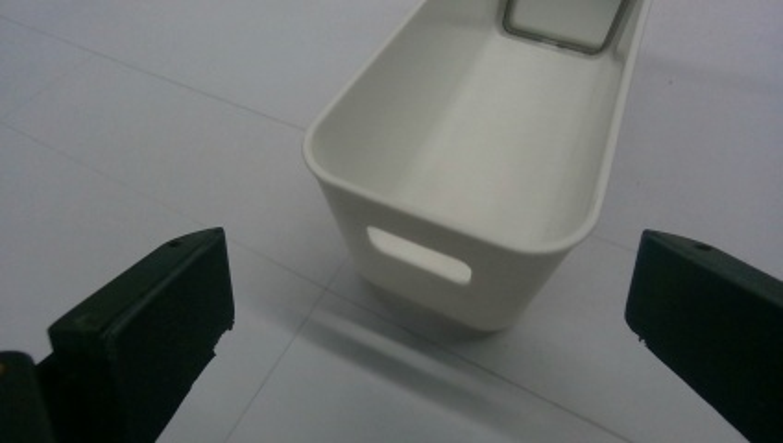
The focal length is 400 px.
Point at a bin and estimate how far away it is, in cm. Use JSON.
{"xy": [481, 157], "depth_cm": 25.2}
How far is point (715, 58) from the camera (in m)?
0.294
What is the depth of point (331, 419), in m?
0.179
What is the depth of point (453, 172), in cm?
24.7
